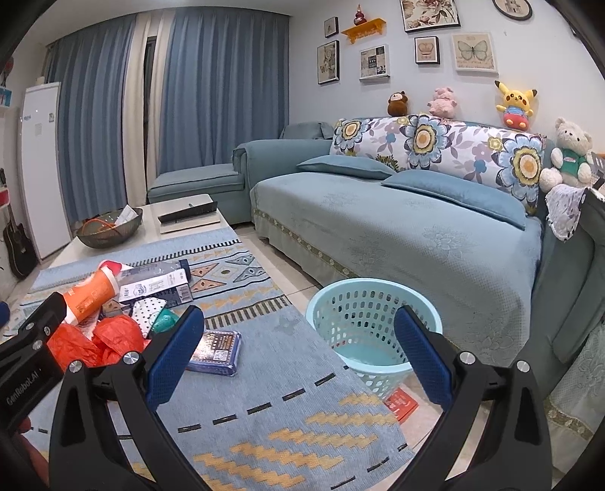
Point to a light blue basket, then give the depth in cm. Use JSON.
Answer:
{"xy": [373, 328], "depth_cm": 55.8}

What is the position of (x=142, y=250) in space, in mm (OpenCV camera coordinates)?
(-438, 16, 533)

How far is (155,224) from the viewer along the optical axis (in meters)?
0.737

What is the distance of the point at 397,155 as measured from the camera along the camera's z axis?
1.147 meters

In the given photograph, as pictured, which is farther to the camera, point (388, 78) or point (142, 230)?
point (388, 78)

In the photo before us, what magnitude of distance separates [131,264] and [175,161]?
2148mm

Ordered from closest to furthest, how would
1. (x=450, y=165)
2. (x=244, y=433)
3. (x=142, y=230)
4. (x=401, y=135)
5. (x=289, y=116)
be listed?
(x=244, y=433)
(x=142, y=230)
(x=450, y=165)
(x=401, y=135)
(x=289, y=116)

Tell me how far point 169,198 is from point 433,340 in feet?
5.335

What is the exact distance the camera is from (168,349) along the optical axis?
70 millimetres

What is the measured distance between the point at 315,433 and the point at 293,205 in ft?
3.130

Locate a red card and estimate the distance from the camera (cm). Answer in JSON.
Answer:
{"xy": [400, 404], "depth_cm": 44.4}

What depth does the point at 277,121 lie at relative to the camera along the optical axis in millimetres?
2524

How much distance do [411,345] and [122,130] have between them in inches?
108.48

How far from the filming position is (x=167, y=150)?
2.052 meters

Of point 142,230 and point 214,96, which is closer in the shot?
point 142,230

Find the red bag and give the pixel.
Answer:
[110,338]

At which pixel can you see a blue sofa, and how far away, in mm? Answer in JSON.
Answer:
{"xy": [397, 226], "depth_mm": 625}

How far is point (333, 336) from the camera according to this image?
54.9 cm

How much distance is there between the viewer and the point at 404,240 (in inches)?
22.85

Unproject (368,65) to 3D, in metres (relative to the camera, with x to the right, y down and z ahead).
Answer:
(0.530, -1.429, 1.383)

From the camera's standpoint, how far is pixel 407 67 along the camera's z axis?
1139 mm
